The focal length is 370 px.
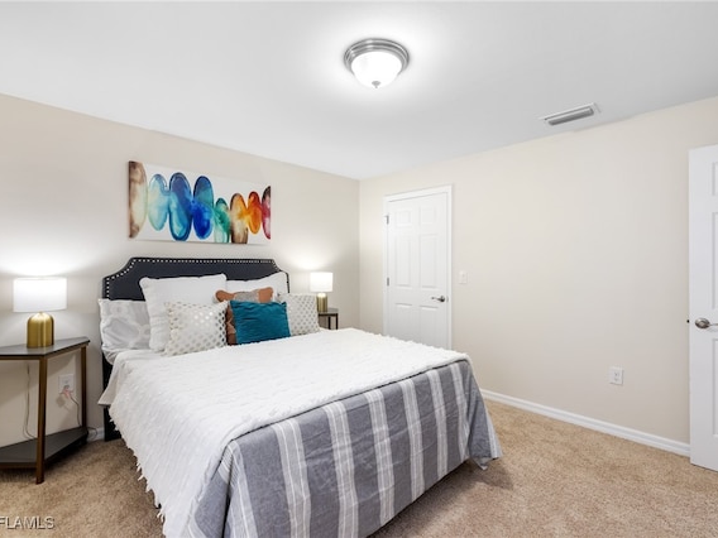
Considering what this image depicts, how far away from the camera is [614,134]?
8.73ft

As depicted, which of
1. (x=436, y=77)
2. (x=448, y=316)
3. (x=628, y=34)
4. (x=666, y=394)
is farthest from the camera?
(x=448, y=316)

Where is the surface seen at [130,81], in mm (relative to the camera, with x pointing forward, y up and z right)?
(2197, 1102, -1335)

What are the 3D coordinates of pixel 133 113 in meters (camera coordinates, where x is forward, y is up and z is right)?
(2.66, 1.11, -1.60)

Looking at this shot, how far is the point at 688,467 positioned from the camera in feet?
7.27

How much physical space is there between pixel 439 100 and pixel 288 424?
2.11 meters

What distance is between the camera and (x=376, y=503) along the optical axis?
1618 millimetres

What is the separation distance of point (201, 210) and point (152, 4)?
187cm

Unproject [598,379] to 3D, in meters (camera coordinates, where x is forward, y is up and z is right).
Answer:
(2.77, -0.85, 1.86)

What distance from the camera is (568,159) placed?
2908mm

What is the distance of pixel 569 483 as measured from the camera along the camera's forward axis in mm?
2068

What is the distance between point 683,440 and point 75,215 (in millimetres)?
4457

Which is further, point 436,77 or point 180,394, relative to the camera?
point 436,77

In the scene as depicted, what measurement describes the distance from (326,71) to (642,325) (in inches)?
108

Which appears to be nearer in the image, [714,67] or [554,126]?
[714,67]

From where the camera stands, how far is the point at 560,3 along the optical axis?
4.89 ft

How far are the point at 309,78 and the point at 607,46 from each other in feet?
5.11

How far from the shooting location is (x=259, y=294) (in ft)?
10.0

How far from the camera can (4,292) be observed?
2.38m

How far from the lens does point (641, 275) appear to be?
2.56m

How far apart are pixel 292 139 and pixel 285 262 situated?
50.5 inches

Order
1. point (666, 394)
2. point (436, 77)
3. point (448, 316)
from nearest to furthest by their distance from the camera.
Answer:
point (436, 77) → point (666, 394) → point (448, 316)

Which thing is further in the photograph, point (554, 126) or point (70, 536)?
point (554, 126)
